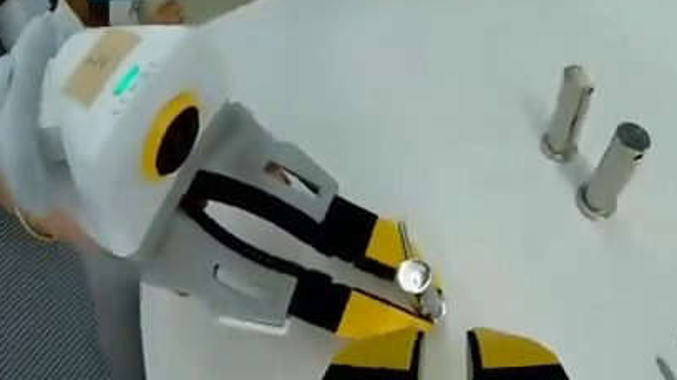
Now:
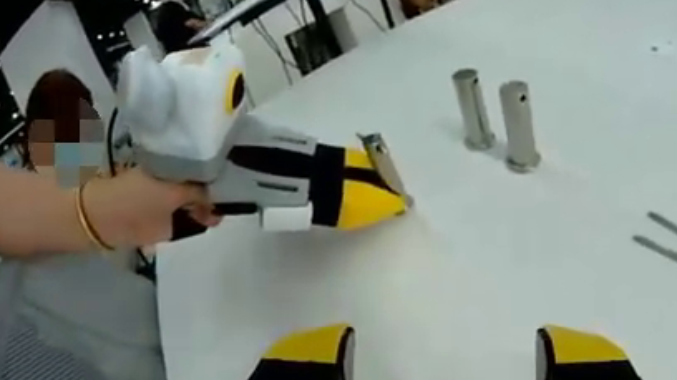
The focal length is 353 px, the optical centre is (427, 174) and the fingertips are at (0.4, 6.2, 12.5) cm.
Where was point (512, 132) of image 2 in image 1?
[605, 172]
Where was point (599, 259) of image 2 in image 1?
[615, 368]
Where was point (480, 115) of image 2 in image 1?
[575, 122]
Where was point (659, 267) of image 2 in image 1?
out of view
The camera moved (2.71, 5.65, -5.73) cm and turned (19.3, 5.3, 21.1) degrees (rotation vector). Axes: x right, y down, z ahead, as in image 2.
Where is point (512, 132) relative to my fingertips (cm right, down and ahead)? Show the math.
Match in image 1: (605, 172)
Lens distortion: large, but it has little effect on this depth
With the camera's turn undone = (605, 172) rotated by (-19.3, -5.3, -21.1) degrees = (579, 231)
Disparity in y = 231 − 132 = 99 px
Pixels from centre = 231 − 174 = 57 px
Depth = (focal length × move down − pixels from centre × move ahead) / disparity = (353 × 5.65 − 57 × (-5.73)) / 99 = (1994.45 − (-326.61)) / 99 = 2321.06 / 99 = 23.4 cm
Right of the camera ≈ 5.8 cm
Down from the camera ≈ -2.9 cm
From the fingertips = (right, down, depth) − fingertips = (5.8, -2.9, 23.4) − (0.4, 6.2, 12.5) = (5.4, -9.1, 10.9) cm
Between the fingers? no
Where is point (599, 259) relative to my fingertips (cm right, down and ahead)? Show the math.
Match in image 1: (615, 368)
Lens distortion: too large to triangulate
Depth by eye ≈ 17.9 cm
Right of the camera ≈ 9.8 cm
Down from the camera ≈ 4.8 cm
From the fingertips = (right, down, depth) − fingertips = (9.8, 4.8, 17.9) − (0.4, 6.2, 12.5) = (9.4, -1.4, 5.4) cm
Between the fingers? no
